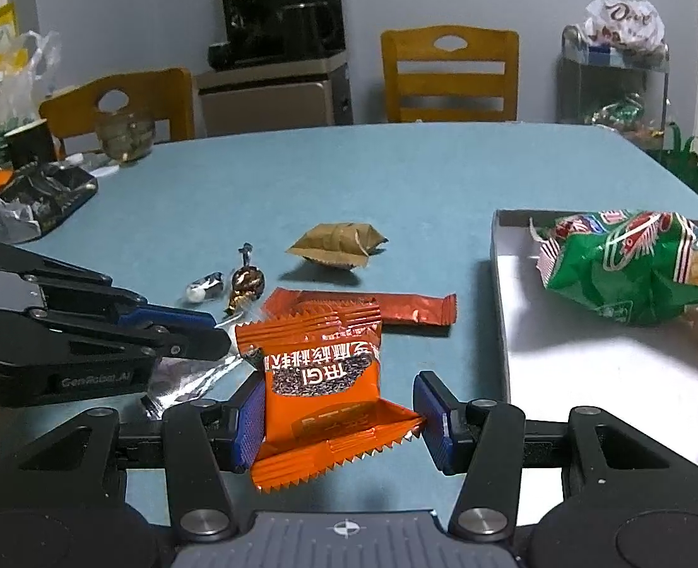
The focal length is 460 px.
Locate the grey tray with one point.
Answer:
(502, 316)

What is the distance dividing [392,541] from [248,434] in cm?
5.9

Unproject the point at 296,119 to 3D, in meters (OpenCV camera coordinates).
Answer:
(-0.151, -0.471, 1.291)

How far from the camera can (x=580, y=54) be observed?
1193 mm

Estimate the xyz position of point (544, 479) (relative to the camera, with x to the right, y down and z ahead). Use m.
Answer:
(0.080, 0.080, 0.171)

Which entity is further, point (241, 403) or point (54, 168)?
point (54, 168)

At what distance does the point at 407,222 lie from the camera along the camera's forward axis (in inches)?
17.26

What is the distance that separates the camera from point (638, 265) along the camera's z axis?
23.3 cm

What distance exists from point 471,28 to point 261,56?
2.306 feet

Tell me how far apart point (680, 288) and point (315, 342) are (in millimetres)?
217

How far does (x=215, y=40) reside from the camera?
5.201 ft

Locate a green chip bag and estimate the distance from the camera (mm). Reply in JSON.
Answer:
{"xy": [631, 269], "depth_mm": 235}

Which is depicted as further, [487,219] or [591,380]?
[487,219]

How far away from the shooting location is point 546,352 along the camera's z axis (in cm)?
25.9

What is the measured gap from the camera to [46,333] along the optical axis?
16.6 centimetres

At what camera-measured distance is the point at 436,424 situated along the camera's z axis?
0.365 ft

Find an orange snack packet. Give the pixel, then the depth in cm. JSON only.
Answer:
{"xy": [320, 378], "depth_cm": 13.6}

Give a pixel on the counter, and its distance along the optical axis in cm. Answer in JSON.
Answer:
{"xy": [337, 176], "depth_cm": 57.0}

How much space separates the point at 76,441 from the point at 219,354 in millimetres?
168

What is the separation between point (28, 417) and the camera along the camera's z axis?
25.5 centimetres

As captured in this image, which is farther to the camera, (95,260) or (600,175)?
(600,175)
